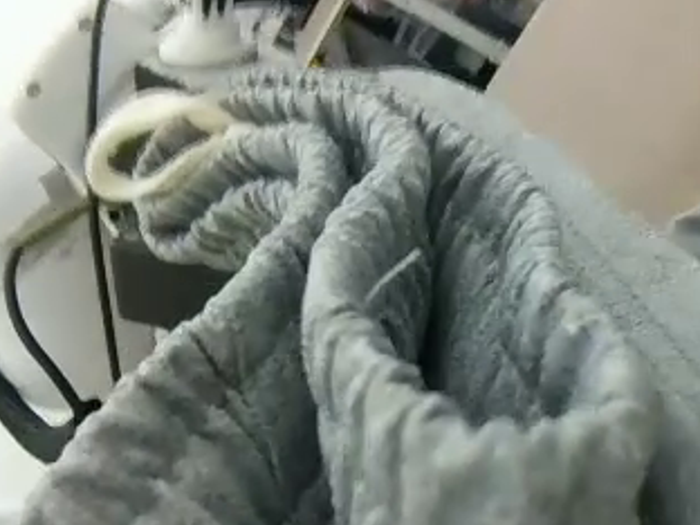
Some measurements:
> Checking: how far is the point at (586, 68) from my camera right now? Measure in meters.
0.569 m
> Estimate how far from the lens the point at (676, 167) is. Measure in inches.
16.3 in
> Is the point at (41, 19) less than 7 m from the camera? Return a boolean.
True
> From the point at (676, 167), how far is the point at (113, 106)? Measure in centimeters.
28.7 cm
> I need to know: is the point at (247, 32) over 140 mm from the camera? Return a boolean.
True
